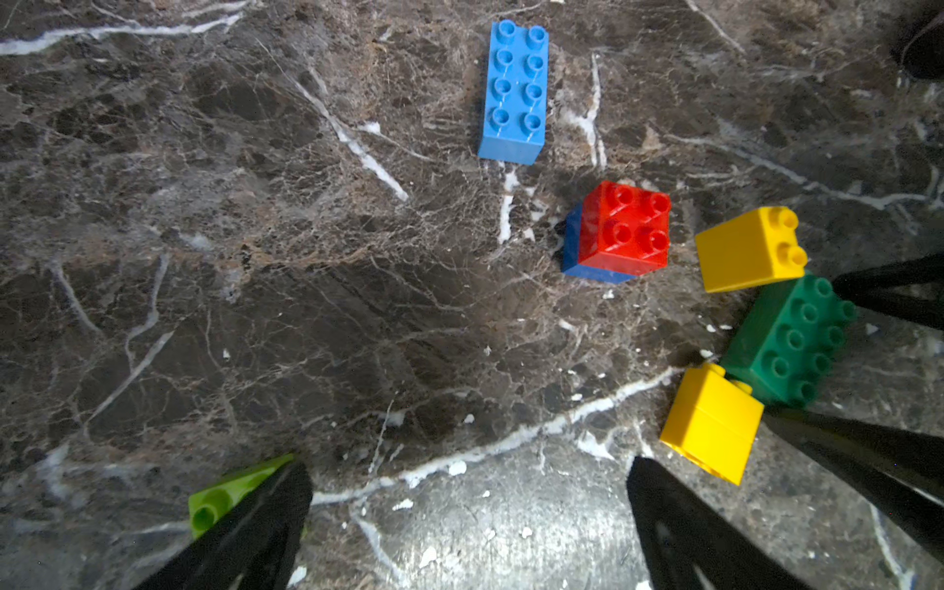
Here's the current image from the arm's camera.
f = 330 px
What's the approach distance from the fingertips to the long blue brick at [513, 92]? Reply in plain English.
Answer: Looks like 0.131 meters.
Relative to the TCP, is the dark green eight-stud brick at [789, 342] off to the right? Answer yes or no.
Answer: Yes.
left or right for the lime brick at [224, 497]
Reply in plain English.
Answer: For the lime brick at [224, 497], it's left.
Which direction, left or right, aligns the end effector with the long blue brick at [513, 92]? Reply in plain English.
Answer: I'd say right.
How far is it, along the gripper's heading, from the fingertips to the dark green eight-stud brick at [789, 342]? Reply in plain English.
Answer: Looks like 0.072 meters.
